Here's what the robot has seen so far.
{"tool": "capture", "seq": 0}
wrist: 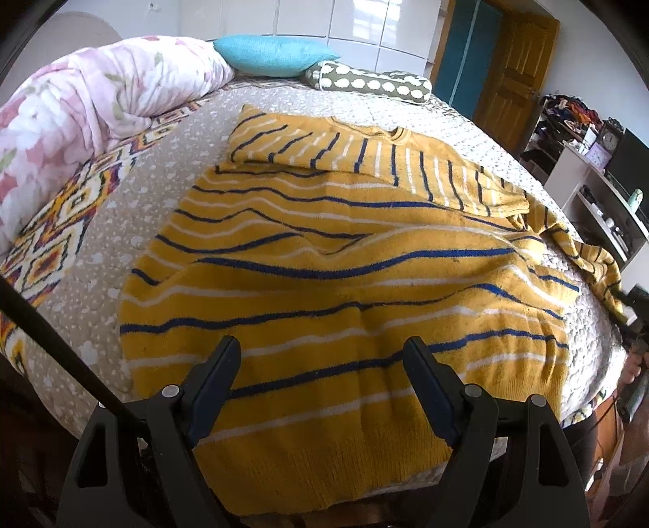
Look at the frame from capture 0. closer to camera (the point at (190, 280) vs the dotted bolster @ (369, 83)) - the point at (190, 280)
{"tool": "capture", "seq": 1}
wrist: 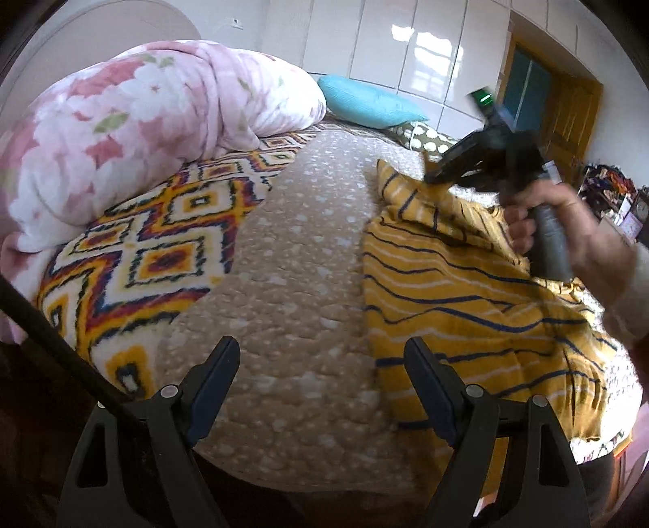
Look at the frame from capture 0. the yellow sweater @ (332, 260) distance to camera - 0.147 m
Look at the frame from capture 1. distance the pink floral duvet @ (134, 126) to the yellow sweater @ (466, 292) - 0.440 m
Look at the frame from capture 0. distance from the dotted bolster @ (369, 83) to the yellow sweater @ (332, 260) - 0.754 m
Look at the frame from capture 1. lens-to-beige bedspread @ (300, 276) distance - 0.215 m
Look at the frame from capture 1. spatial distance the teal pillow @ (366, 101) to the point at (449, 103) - 1.595 m
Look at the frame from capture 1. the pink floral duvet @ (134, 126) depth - 0.218 m
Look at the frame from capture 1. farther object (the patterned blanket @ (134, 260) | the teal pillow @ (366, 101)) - the teal pillow
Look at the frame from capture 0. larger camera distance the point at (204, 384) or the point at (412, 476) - the point at (412, 476)
